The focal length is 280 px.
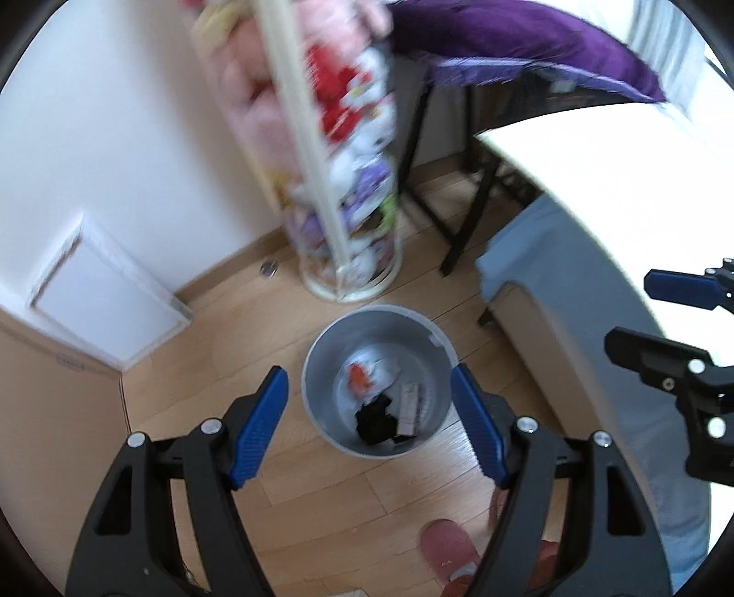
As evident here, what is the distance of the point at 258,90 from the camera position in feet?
0.878

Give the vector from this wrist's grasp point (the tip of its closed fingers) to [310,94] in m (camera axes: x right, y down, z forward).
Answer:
(-0.067, -0.270, 0.130)

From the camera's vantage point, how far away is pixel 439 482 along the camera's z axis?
0.538 meters

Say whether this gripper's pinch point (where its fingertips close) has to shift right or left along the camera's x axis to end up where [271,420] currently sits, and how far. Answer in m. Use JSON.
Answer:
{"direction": "left", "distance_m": 0.036}

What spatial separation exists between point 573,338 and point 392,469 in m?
0.476

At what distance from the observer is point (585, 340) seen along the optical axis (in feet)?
1.009

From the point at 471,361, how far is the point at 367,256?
35.9cm

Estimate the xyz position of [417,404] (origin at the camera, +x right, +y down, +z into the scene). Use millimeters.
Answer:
(107, 232, 576)

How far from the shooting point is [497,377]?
0.625m

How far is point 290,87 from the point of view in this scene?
24.3cm

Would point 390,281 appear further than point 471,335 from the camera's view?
Yes

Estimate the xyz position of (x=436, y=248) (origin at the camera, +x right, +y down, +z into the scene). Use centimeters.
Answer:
(19.6, -14.3, 79.3)

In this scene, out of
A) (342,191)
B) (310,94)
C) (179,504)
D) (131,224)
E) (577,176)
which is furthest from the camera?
(179,504)

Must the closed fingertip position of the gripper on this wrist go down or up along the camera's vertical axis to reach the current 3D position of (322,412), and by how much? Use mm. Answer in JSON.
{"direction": "down", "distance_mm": 161}

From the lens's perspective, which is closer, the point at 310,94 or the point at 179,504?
the point at 310,94

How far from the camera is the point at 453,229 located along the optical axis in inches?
32.38

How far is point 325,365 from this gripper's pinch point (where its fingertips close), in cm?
40.1

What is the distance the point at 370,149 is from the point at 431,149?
483 mm

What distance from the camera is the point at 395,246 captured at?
72.7 centimetres

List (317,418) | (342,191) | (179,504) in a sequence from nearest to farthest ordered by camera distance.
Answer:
(317,418), (342,191), (179,504)

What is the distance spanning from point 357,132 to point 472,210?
0.323 meters

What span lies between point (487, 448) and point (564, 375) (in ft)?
1.470

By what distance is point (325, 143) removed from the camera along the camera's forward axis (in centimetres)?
33.6

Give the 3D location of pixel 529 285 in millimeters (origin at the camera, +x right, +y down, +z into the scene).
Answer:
(244, -18, 378)

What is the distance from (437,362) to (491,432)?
416 mm

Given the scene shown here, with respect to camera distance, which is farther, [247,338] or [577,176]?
[247,338]

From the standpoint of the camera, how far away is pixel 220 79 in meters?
0.244
